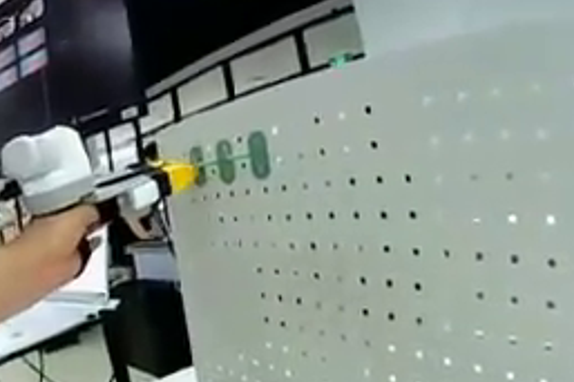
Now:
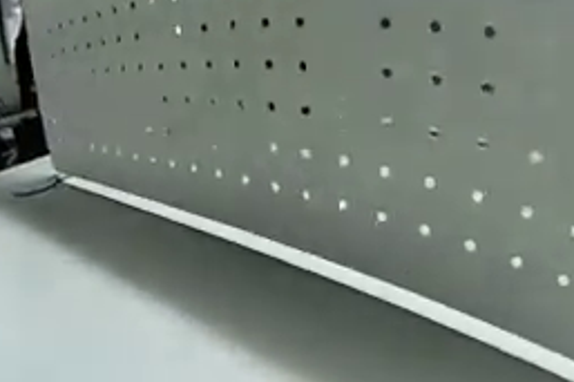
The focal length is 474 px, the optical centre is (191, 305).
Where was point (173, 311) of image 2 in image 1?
out of view
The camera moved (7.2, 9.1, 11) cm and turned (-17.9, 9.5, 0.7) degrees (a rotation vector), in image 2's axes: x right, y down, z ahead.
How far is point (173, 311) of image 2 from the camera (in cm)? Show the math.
In image 1: out of view, so can't triangulate
Estimated depth ≈ 27.2 cm
